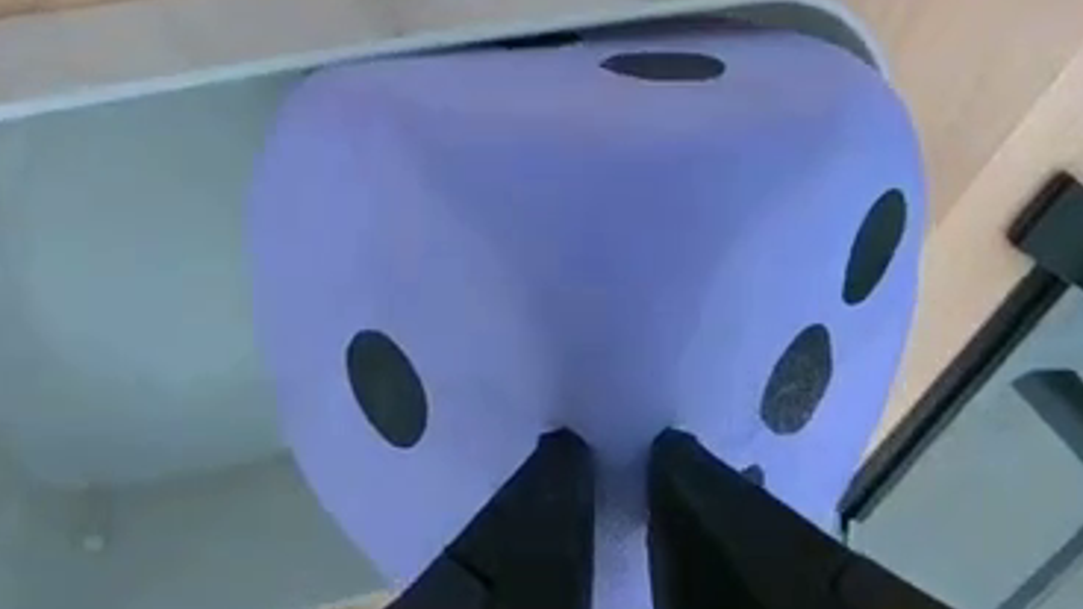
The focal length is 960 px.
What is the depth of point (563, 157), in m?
0.114
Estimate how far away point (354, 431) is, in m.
0.145
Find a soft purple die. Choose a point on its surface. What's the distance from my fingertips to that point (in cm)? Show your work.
Where the fingertips would meet: pixel (607, 464), depth ~ 11.0 cm
Soft purple die: pixel (587, 230), depth ~ 10.9 cm
Ahead = object depth - fingertip depth = 10.9 - 11.0 = -0.1 cm
Right of the fingertips ~ -0.2 cm
Down from the fingertips ~ -2.7 cm
Distance = sqrt(ahead**2 + right**2 + down**2) = sqrt((-0.1)**2 + (-0.2)**2 + (-2.7)**2) = 2.7 cm
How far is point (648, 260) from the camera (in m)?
0.108
